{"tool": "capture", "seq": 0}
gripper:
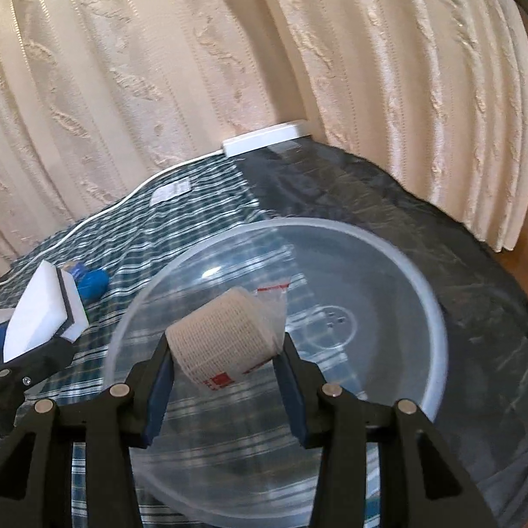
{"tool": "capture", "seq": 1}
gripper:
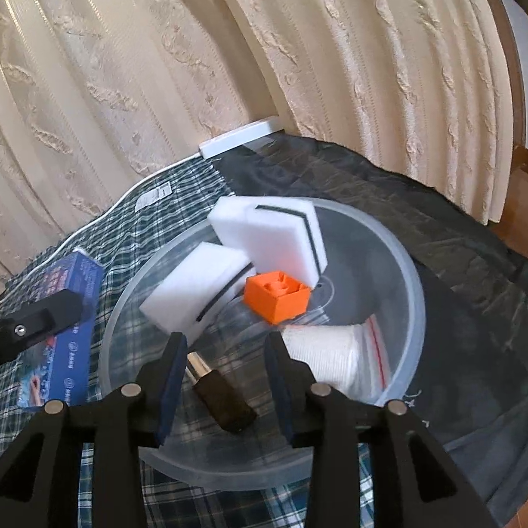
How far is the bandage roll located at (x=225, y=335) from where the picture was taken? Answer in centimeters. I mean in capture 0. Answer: 10 centimeters
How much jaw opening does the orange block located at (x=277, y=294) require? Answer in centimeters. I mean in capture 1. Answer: 4 centimeters
